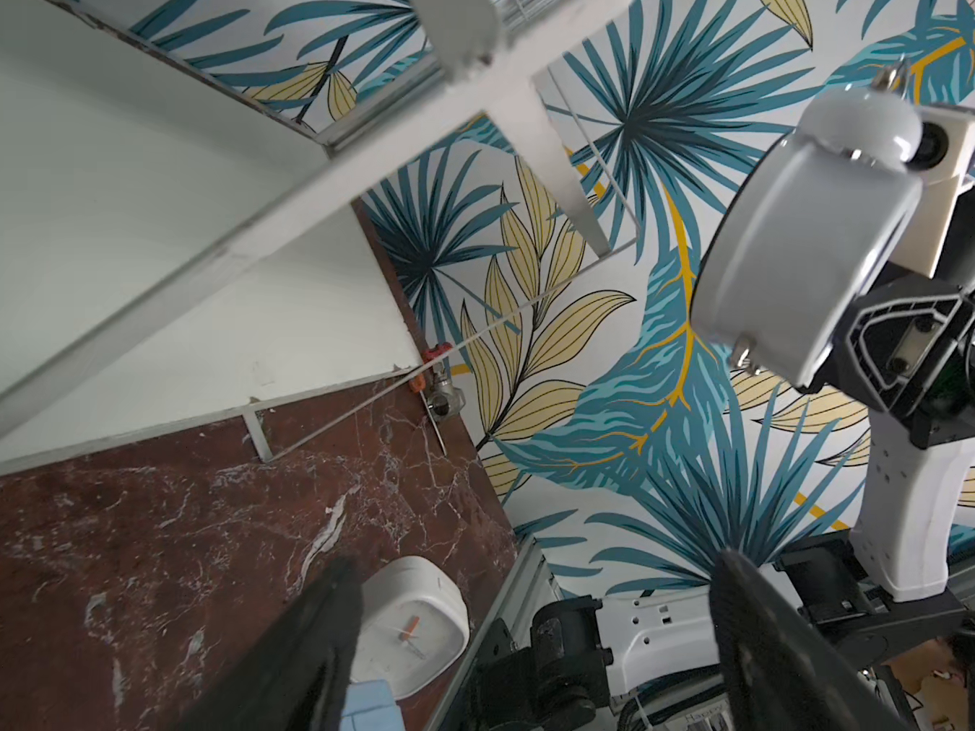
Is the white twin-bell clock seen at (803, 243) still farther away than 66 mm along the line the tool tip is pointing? Yes
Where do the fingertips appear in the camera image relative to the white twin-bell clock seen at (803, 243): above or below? Below
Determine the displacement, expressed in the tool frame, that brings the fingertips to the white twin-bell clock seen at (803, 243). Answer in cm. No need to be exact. 9 cm right, 3 cm up and 9 cm forward
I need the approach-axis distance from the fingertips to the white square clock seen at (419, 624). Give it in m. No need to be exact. 0.17 m
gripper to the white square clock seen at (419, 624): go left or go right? Left
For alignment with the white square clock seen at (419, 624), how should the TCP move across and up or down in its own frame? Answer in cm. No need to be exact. 9 cm left and 31 cm down
